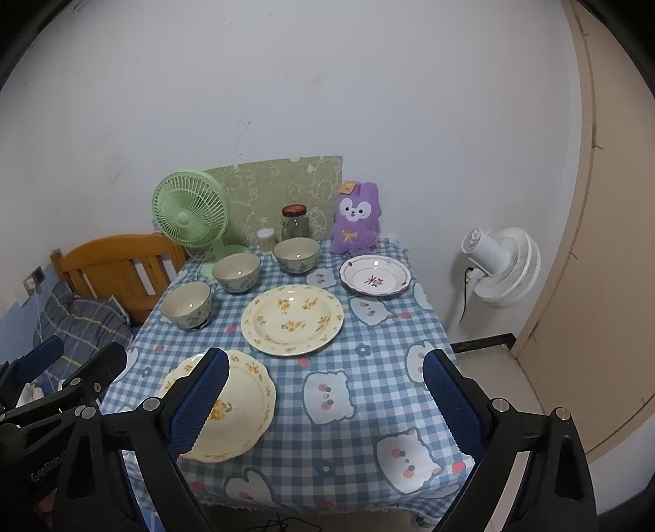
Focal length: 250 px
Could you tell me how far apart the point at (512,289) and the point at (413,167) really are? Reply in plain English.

roughly 47.7 cm

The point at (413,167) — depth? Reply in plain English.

The depth is 69.0 cm.

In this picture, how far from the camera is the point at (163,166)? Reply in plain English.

About 63.6 cm from the camera.

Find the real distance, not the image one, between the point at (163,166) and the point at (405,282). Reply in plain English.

Just about 81.0 cm.

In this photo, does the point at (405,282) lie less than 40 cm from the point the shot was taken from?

No.

